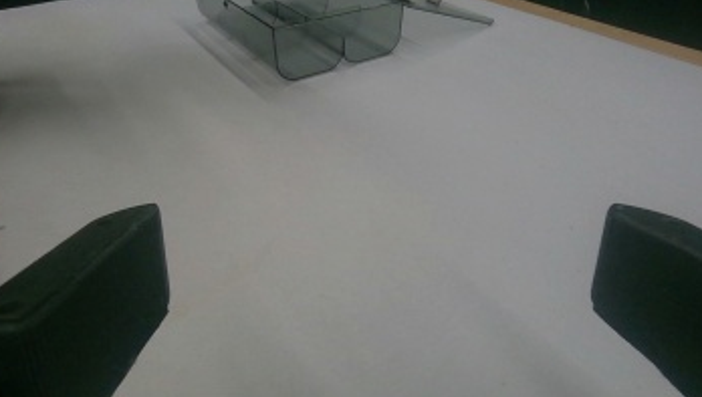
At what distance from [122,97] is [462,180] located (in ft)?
0.82

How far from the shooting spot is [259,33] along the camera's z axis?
0.33 metres

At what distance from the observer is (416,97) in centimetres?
32.4

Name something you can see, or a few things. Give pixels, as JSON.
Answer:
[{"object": "box", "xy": [309, 17]}]

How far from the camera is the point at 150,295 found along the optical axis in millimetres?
82

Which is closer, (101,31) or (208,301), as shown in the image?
(208,301)

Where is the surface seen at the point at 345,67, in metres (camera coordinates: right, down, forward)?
(-0.005, -0.109, 0.363)

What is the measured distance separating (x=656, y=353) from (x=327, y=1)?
44.5cm

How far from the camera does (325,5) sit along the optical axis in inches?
17.74

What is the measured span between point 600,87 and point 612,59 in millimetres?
68

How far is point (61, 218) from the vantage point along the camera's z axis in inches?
8.50

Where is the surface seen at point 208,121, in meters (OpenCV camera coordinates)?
(-0.096, -0.052, 0.291)

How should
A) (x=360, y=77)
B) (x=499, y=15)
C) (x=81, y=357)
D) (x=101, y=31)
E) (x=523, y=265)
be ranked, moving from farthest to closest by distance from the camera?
(x=499, y=15), (x=101, y=31), (x=360, y=77), (x=523, y=265), (x=81, y=357)

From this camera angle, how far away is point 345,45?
35.0cm

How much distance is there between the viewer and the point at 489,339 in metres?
0.17

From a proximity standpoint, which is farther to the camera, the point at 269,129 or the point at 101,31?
the point at 101,31

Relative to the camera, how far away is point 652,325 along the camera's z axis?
78 mm

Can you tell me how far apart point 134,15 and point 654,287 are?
1.691 feet
